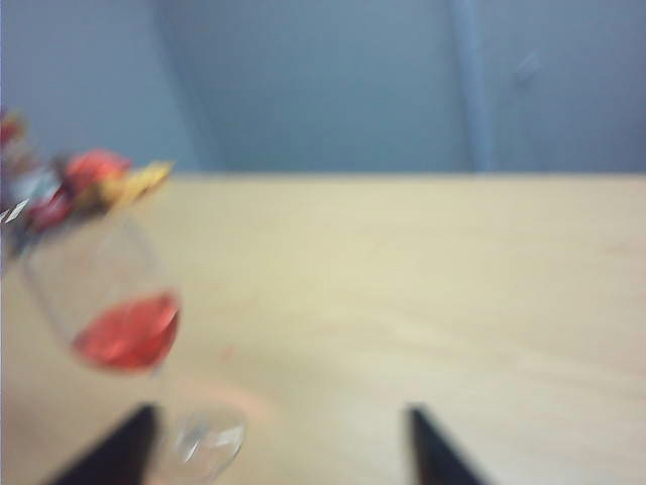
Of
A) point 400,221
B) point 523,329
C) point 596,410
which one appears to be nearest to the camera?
point 596,410

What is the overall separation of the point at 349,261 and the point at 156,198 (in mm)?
630

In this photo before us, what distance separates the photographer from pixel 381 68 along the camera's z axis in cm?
190.8

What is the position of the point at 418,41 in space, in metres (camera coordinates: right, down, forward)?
(0.346, -0.767, 1.778)

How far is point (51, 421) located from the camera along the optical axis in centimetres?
44.3

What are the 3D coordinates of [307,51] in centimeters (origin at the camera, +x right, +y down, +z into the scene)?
(-9.5, -83.9, 203.6)

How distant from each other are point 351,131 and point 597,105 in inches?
38.89

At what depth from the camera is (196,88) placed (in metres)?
2.506

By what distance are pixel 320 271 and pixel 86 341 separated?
1.243ft

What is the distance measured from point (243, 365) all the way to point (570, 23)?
1.593 meters

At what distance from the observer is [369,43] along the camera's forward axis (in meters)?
1.879

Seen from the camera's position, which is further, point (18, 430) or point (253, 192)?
point (253, 192)

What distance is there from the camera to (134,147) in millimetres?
2303

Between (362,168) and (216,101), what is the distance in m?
0.905

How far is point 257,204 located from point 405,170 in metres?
1.374

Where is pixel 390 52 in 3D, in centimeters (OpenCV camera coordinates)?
(24.7, -76.0, 185.5)

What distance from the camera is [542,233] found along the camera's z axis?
1.723 feet

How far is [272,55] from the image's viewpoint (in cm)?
213.7

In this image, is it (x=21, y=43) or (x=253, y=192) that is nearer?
(x=253, y=192)

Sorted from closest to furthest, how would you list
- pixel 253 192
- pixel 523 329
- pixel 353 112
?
1. pixel 523 329
2. pixel 253 192
3. pixel 353 112

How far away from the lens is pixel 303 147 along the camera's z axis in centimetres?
233.0

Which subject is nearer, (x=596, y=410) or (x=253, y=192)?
(x=596, y=410)

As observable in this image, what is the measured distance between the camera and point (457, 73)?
1.763 meters
